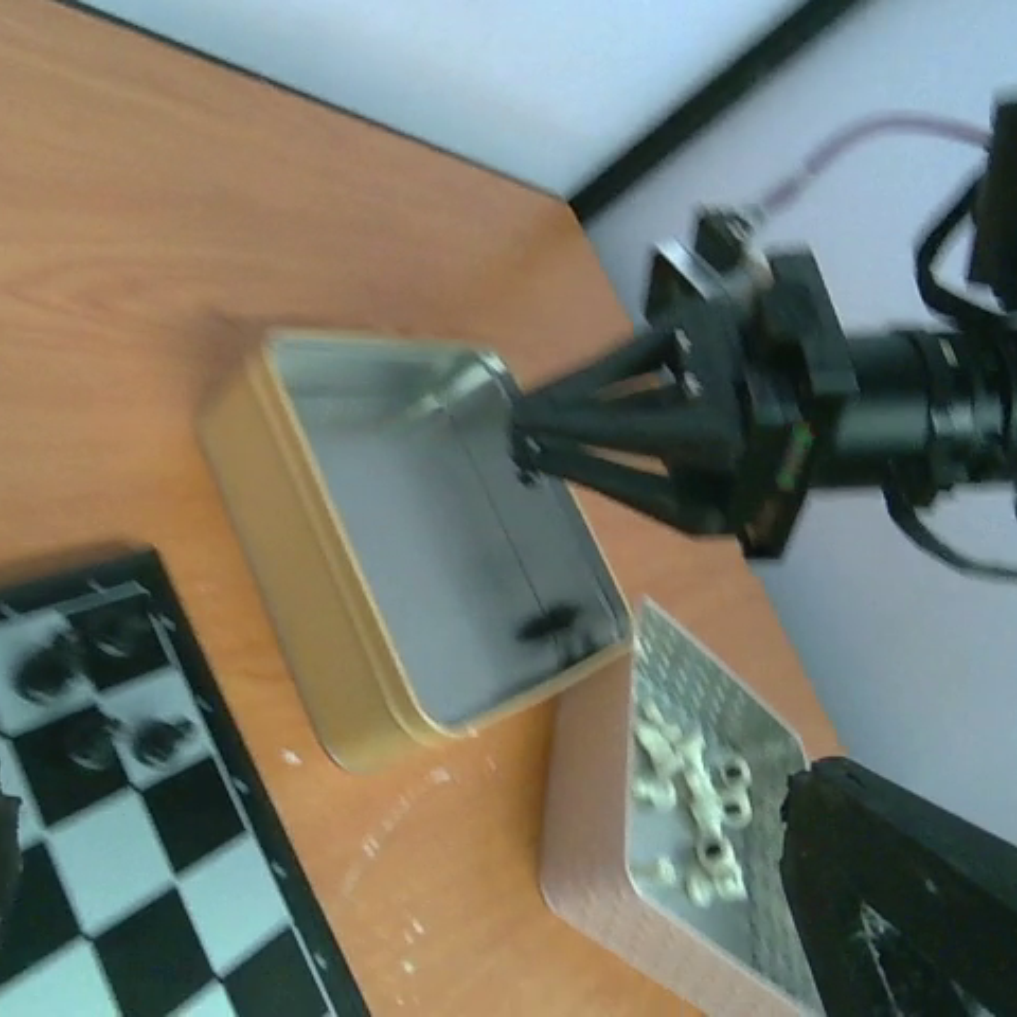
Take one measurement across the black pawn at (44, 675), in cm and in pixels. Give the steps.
True size ≈ 2.4 cm
Edges: (23, 697), (77, 643)
Size in pixels = √((77 − 23)² + (697 − 643)²) = 76 px
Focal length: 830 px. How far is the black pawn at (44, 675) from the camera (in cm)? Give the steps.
Depth = focal length × true size / size in pixels = 830 × 2.4 / 76 = 26.2 cm
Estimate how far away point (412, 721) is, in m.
0.307
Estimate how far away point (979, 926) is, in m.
0.063
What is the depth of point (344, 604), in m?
0.322
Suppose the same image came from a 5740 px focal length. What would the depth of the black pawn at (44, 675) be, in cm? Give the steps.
Depth = focal length × true size / size in pixels = 5740 × 2.4 / 76 = 181.3 cm
